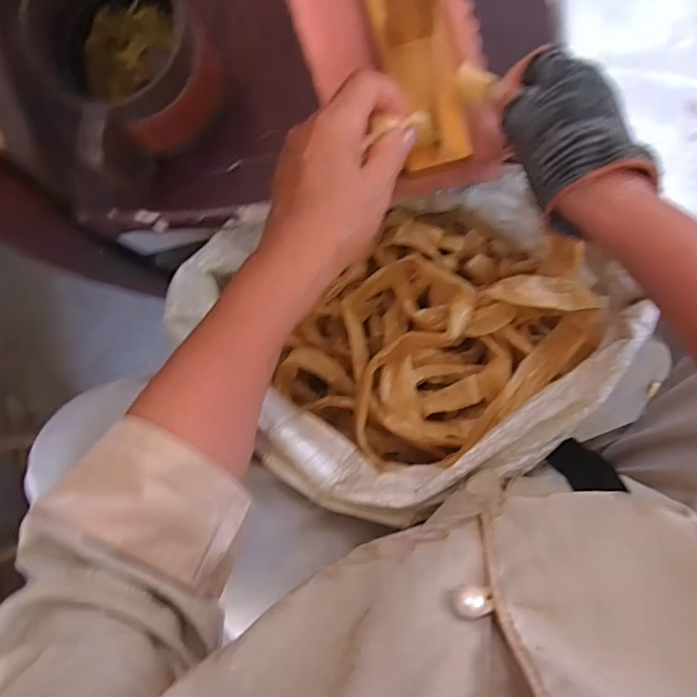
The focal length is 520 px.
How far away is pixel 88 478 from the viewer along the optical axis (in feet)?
0.923

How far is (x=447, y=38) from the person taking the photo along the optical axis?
373mm

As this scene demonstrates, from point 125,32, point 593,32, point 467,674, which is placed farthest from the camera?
point 593,32

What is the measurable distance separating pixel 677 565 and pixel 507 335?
0.882ft

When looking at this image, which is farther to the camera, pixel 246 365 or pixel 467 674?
pixel 246 365

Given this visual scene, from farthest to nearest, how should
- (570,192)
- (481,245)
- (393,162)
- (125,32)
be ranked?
1. (481,245)
2. (125,32)
3. (393,162)
4. (570,192)

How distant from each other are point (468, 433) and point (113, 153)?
32.0 cm

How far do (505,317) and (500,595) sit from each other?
26.9cm

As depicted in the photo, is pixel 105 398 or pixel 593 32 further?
pixel 593 32

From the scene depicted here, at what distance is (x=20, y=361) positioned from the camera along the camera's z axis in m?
0.915

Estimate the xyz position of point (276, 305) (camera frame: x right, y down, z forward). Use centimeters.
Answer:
(-3.7, -2.2, 29.3)

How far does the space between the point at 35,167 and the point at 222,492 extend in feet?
0.969

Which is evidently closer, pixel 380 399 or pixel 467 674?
pixel 467 674

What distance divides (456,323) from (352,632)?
262 millimetres

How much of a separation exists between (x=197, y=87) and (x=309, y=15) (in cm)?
9.6

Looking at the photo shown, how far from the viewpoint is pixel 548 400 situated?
0.344 metres

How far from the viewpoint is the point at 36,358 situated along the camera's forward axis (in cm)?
93.5

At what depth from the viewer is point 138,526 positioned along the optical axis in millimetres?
269

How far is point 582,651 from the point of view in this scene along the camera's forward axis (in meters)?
0.149

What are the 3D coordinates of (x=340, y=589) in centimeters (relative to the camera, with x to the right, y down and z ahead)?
(-0.2, 9.4, 19.6)

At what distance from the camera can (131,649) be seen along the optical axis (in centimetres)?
23.0

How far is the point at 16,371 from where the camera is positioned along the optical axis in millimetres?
914

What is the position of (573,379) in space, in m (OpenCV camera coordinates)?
(0.157, 0.023, 0.345)
